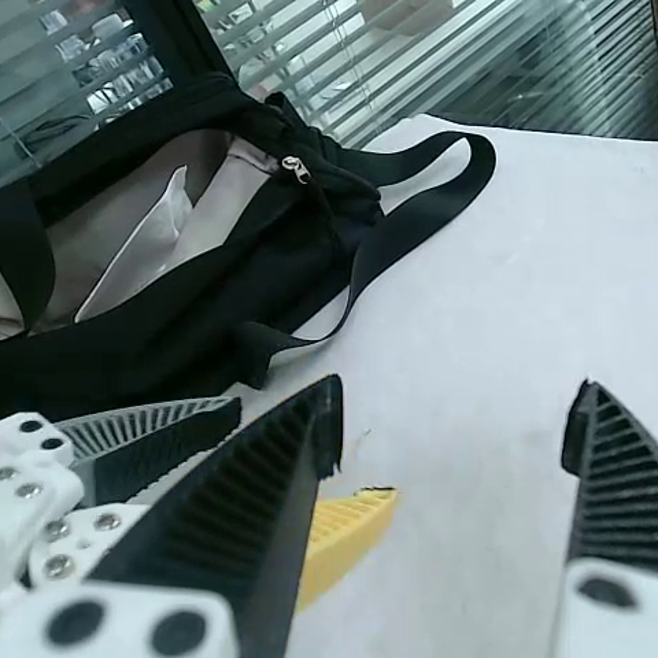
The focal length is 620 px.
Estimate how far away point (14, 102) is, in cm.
57.9
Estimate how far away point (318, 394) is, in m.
0.129
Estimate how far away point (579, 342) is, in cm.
40.5
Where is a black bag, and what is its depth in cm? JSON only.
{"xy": [204, 328], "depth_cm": 45.7}
